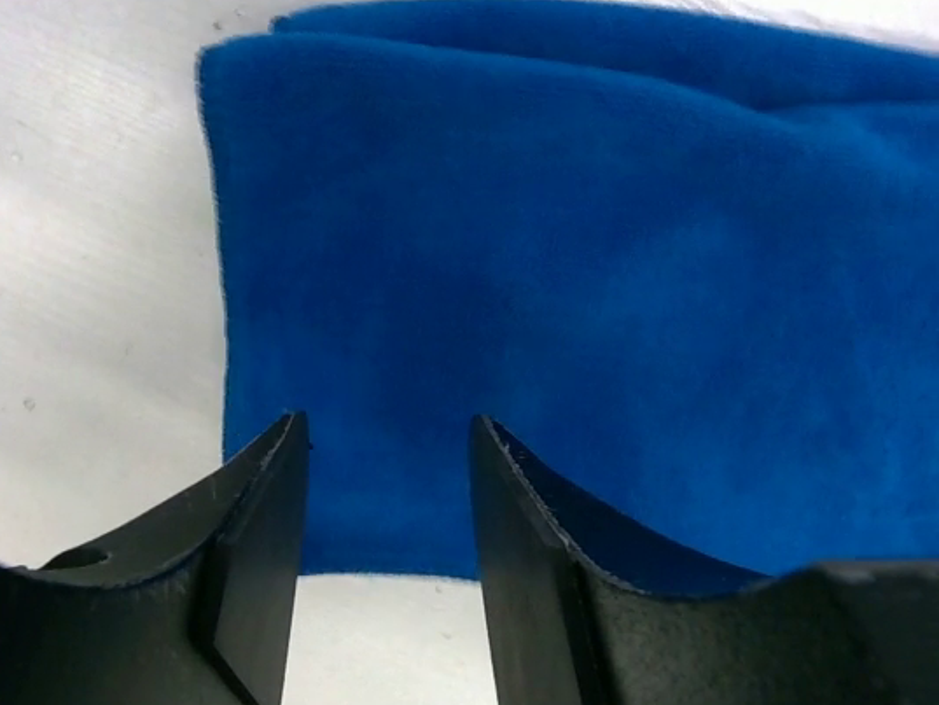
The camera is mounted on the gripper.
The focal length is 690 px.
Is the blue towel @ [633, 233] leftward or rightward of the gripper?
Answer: Should be right.
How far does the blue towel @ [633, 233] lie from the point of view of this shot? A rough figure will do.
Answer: The blue towel @ [633, 233] sits about 17 cm away.
